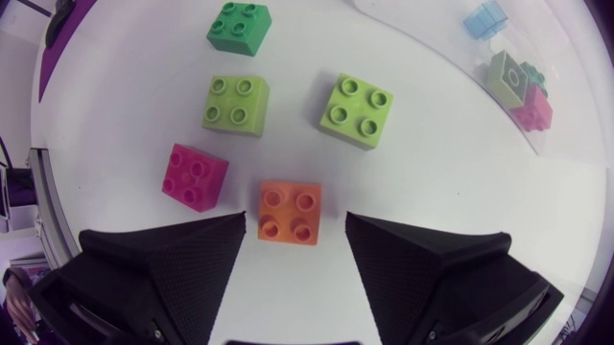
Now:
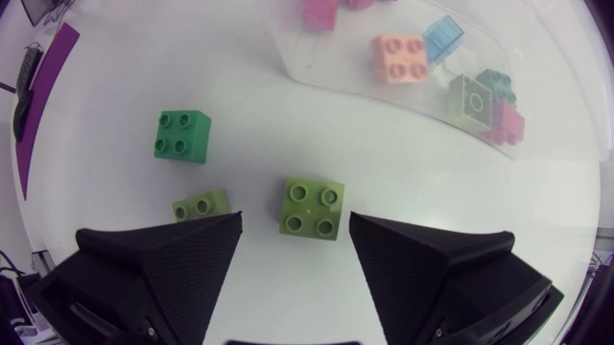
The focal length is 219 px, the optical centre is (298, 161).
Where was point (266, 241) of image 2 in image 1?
[297, 141]
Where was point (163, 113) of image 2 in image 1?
[229, 2]
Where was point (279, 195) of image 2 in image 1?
[324, 96]
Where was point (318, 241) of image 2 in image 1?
[352, 154]
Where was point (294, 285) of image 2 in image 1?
hidden
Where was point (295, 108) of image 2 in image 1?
[355, 30]
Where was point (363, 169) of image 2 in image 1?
[408, 97]
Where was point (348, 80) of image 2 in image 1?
[406, 24]
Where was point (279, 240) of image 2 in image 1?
[312, 142]
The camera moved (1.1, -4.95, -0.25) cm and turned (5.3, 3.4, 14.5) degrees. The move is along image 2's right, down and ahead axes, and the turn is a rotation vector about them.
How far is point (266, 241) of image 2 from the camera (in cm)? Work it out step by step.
Match in image 1: (297, 141)
Lens distortion: small
Corrected for the turn = (297, 141) rotated by (-5.3, -3.4, -14.5) degrees = (282, 164)
Disparity in y = 164 - 241 = -77 px
Pixels from centre = 164 - 161 = 3 px
Depth = (focal length * move down - pixels from centre * move ahead) / disparity = (219 * (-4.95) - 3 * (-0.25)) / (-77) = (-1084.05 - (-0.75)) / (-77) = -1083.3 / (-77) = 14.1 cm
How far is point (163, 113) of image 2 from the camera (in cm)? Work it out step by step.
Match in image 1: (229, 2)
Lens distortion: too large to triangulate
Depth by eye ~ 12.1 cm
